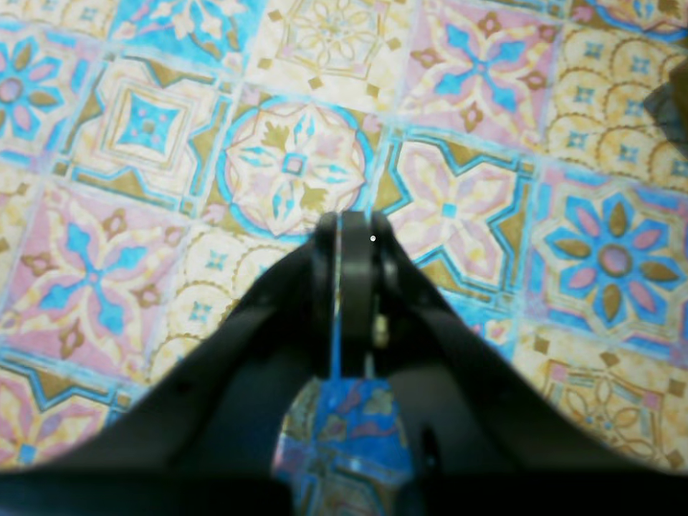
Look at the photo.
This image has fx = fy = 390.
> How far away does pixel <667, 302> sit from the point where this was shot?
Roughly 19.6 cm
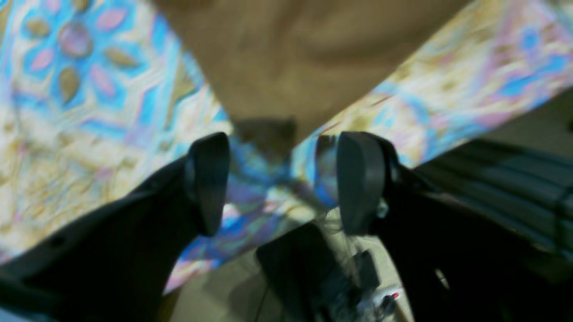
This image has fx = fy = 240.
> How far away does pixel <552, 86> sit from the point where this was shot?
Roughly 16.8 cm
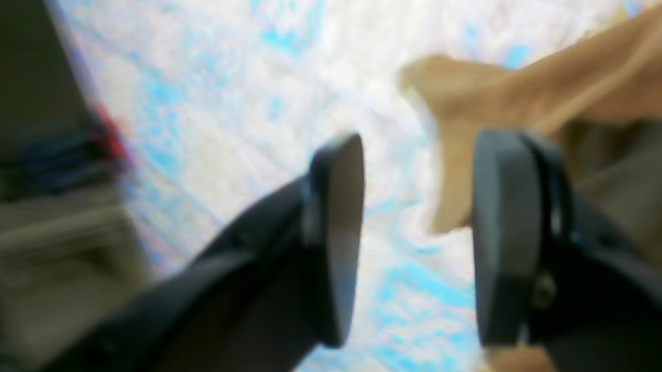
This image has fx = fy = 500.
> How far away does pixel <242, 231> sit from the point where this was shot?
Roughly 9.4 cm
